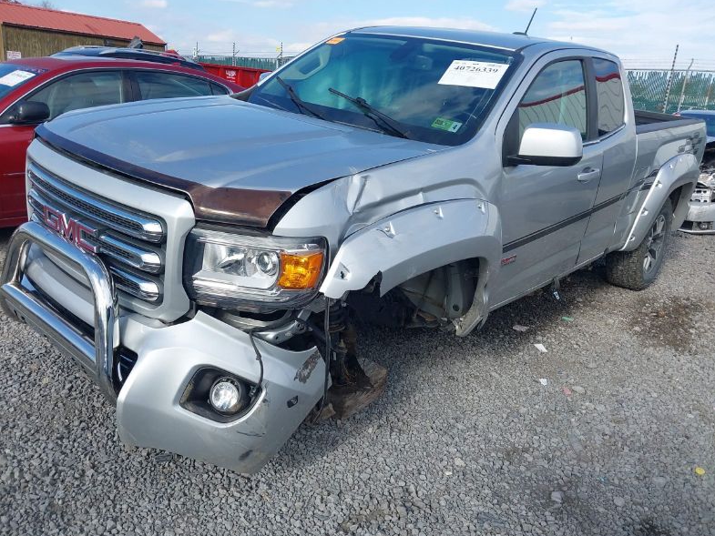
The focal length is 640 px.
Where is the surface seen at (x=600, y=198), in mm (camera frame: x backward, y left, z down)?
(-4149, -1581, -450)

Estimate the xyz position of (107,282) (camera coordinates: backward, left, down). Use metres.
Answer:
(-2.19, 0.86, 0.05)

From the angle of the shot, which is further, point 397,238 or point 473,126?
point 473,126

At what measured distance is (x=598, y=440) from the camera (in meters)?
3.23

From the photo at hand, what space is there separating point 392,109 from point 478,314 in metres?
1.12

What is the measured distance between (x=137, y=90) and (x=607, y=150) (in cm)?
407

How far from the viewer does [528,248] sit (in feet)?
11.6

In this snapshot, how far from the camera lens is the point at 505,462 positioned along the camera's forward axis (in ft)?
9.74

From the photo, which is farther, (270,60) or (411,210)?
(270,60)

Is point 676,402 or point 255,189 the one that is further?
point 676,402

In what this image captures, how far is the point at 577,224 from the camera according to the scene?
13.1ft

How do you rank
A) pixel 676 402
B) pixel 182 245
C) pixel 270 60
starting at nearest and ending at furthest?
pixel 182 245 → pixel 676 402 → pixel 270 60

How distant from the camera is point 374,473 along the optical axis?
2789 mm

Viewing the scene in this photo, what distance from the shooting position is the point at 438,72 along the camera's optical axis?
3.42m

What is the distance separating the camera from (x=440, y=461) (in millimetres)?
2915

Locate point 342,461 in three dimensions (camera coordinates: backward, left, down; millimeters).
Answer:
(-2847, 69, 868)

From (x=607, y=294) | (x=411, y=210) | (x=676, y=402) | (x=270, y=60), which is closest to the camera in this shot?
(x=411, y=210)

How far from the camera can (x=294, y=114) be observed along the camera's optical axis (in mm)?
3313

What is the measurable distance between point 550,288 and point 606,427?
222 cm

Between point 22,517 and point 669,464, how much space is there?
9.29 feet

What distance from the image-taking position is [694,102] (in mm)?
17820

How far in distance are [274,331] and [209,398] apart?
1.07 feet

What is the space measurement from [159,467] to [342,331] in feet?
3.12
